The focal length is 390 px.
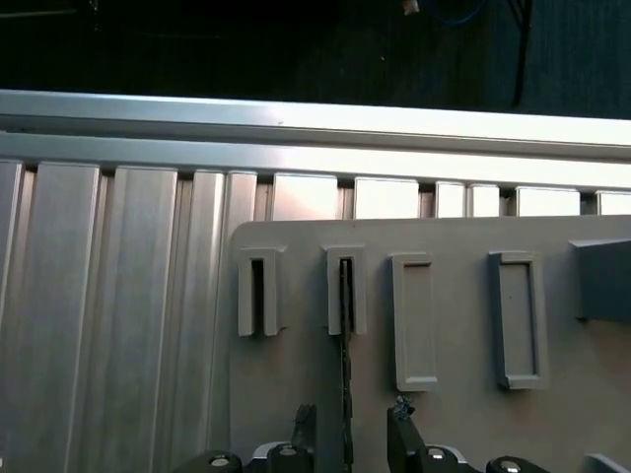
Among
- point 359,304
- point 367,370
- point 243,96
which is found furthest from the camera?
point 243,96

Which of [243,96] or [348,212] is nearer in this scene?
[348,212]

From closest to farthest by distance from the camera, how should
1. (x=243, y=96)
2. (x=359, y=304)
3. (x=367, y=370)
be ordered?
(x=359, y=304) → (x=367, y=370) → (x=243, y=96)

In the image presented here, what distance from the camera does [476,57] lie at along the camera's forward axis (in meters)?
1.002

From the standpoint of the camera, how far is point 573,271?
0.180 meters

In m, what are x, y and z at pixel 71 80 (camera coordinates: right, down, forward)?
(-0.635, -0.423, 1.010)

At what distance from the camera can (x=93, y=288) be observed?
184 millimetres

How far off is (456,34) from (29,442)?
1155 mm

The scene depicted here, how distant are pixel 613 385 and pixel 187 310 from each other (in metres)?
0.200

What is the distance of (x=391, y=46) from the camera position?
1.002 m

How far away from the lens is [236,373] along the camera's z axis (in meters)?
0.178

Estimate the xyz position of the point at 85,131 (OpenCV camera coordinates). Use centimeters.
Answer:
(-11.3, -5.4, 19.0)

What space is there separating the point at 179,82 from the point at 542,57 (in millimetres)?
948

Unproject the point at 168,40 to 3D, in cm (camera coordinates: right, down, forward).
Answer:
(-38.1, -52.4, 100.9)

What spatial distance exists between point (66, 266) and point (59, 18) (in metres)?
1.165

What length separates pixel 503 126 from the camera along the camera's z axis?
0.190 metres

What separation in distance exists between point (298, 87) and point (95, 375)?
93.7cm

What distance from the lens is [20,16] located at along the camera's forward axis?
1017mm

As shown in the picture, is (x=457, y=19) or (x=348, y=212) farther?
(x=457, y=19)

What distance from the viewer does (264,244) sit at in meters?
0.180

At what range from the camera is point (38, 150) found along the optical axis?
187 millimetres

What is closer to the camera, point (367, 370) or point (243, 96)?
point (367, 370)

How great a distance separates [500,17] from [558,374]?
1125mm
